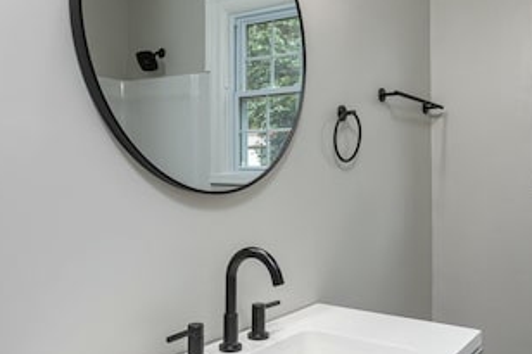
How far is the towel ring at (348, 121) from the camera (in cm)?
173.7
